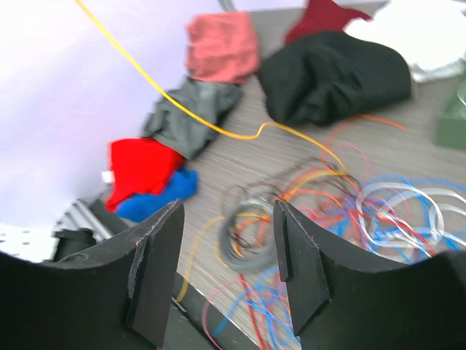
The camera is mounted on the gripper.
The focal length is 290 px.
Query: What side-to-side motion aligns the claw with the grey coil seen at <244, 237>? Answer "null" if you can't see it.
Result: Right 1.9 centimeters.
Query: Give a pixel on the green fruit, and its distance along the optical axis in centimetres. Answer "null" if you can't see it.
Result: null
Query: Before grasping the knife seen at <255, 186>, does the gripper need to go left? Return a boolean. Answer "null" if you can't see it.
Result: null
